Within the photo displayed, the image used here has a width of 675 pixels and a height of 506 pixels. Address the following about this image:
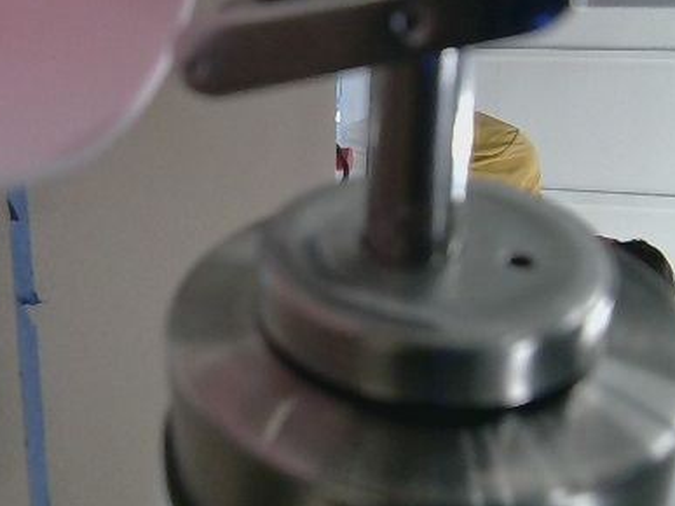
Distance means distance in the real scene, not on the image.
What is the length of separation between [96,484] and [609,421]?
25.0 cm

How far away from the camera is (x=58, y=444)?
0.29 meters

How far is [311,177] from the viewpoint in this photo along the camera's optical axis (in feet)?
1.90

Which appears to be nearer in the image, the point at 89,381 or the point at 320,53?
the point at 320,53

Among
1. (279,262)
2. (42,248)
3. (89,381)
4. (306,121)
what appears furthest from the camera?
(306,121)

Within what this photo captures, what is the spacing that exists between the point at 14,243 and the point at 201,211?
0.479 feet

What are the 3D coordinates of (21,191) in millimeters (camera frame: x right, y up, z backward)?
(-102, 20, -256)

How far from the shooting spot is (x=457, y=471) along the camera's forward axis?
11.3cm

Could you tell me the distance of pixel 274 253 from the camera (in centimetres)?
13.5

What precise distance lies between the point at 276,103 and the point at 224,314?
366 mm

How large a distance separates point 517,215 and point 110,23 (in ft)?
0.28

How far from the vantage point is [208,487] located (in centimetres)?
12.5

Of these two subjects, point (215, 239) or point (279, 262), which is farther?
point (215, 239)

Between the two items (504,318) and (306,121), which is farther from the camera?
(306,121)

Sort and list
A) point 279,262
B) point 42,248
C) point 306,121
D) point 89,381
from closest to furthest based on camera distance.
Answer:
point 279,262 → point 42,248 → point 89,381 → point 306,121

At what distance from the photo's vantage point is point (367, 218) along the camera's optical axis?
0.14 m

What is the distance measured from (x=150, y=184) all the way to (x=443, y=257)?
0.759ft

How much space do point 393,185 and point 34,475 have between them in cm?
20.6

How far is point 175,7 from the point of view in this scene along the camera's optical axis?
84mm

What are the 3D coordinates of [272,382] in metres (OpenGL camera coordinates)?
(-0.010, -0.020, -0.126)

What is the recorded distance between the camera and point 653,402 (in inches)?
4.90

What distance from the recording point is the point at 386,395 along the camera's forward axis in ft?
0.40

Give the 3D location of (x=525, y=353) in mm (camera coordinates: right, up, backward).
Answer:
(27, -14, -119)
